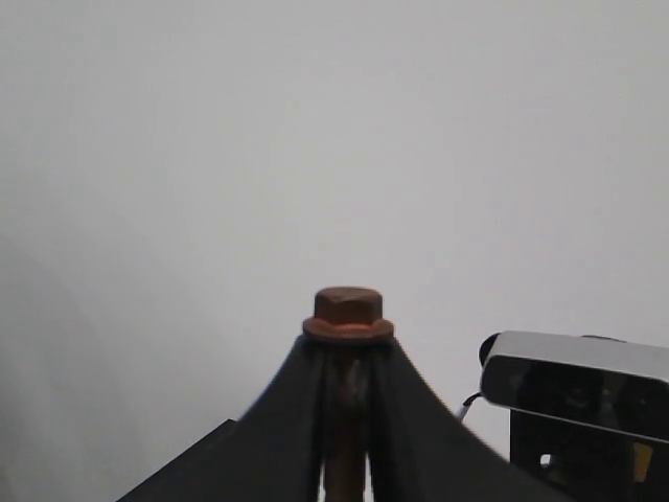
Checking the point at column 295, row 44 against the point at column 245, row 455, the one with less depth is the point at column 245, row 455.
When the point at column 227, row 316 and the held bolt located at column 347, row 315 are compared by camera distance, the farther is the point at column 227, row 316.
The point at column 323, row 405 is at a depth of 110 mm.
